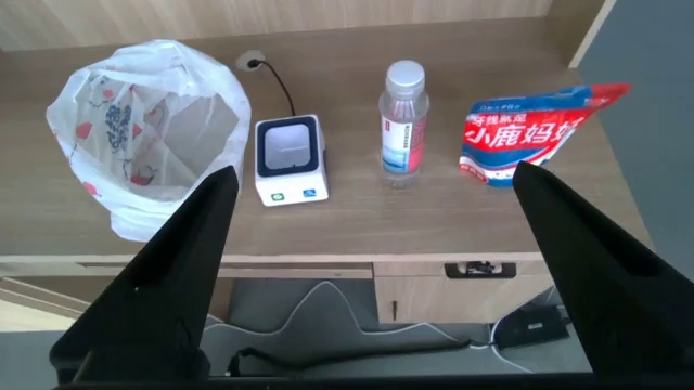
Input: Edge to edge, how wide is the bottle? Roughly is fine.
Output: approx. 5 centimeters
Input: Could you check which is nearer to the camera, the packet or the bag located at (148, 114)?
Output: the packet
